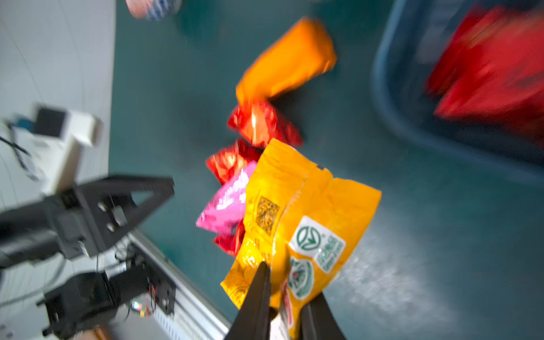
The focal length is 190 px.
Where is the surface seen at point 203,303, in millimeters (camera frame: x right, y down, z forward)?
(-109, 196, 296)

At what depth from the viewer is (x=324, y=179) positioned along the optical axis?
0.082 m

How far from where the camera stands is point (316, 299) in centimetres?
6.7

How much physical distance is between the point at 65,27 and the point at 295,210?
1.889 ft

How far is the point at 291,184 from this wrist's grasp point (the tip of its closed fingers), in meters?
0.046

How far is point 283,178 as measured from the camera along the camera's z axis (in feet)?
0.286

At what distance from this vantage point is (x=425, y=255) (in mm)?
146

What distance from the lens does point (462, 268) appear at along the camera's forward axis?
5.34 inches

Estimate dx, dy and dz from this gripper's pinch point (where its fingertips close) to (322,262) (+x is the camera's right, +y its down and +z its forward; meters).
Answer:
(0.017, -0.018, -0.025)

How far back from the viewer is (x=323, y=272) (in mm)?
70

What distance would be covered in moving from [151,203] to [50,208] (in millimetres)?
69

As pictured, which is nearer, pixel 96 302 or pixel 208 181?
pixel 208 181

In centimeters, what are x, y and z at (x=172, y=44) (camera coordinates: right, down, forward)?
(-14.5, -16.6, 27.3)

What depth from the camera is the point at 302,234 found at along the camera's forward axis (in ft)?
0.241

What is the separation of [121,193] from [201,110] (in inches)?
5.26

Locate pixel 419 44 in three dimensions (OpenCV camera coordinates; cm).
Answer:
(8.9, -7.0, 11.6)

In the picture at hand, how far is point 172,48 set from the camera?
10.85 inches

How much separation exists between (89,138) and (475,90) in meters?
0.283

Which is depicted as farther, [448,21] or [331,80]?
[331,80]

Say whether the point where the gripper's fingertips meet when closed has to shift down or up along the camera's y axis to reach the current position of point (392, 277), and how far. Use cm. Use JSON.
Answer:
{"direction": "down", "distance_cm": 3.5}

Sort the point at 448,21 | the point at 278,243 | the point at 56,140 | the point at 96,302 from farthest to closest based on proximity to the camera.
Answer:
the point at 96,302
the point at 56,140
the point at 448,21
the point at 278,243

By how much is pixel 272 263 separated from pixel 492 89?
0.433 ft

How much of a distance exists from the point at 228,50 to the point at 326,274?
0.775 ft

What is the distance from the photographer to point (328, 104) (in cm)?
16.2

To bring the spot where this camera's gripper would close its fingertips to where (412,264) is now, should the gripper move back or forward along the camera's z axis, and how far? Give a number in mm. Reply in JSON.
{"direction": "forward", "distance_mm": 56}

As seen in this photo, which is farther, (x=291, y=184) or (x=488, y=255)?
(x=488, y=255)

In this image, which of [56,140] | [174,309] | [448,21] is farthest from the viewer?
[174,309]
